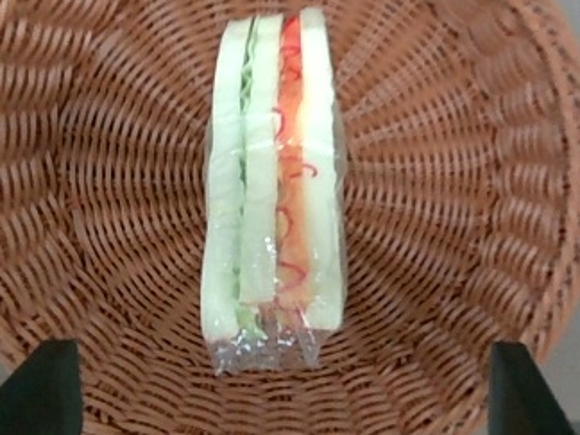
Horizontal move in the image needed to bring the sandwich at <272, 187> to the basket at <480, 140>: right.
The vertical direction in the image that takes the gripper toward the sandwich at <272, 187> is up.
